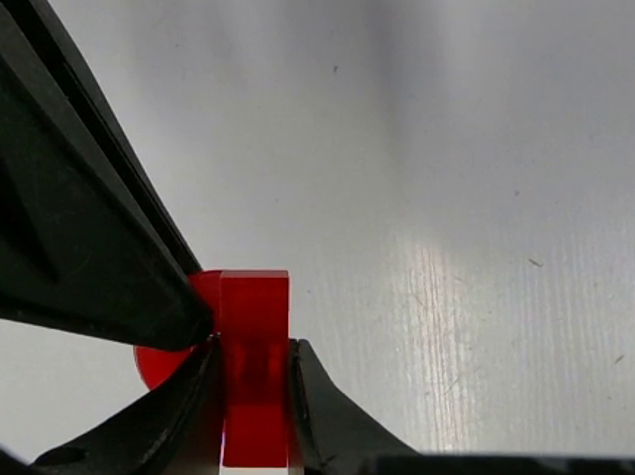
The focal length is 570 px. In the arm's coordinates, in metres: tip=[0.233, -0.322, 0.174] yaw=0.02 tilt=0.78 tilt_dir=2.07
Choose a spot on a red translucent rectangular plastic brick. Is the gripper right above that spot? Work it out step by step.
Red translucent rectangular plastic brick: pixel (255, 350)
Spot straight below the gripper: (402, 256)
Offset right in the picture: about 0.006 m, ignoring height (the point only appears left of the landing spot because of the viewpoint)
Offset up in the picture: about 0.004 m
Picture right, in the arm's axes = (cos(yaw), sin(yaw)) = (cos(0.02), sin(0.02)) = (1.000, 0.020)
Picture up, in the arm's axes = (-sin(yaw), cos(yaw)) = (-0.020, 1.000)
Move = offset right * picture right + offset up * picture up = 0.006 * (1.000, 0.020) + 0.004 * (-0.020, 1.000) = (0.006, 0.004) m
Goal = tip + move = (0.233, -0.322) + (0.006, 0.004) = (0.239, -0.318) m
Length of the move = sqrt(0.006^2 + 0.004^2) = 0.007 m
Lined up (within 0.02 m)? 0.007 < 0.02, so yes
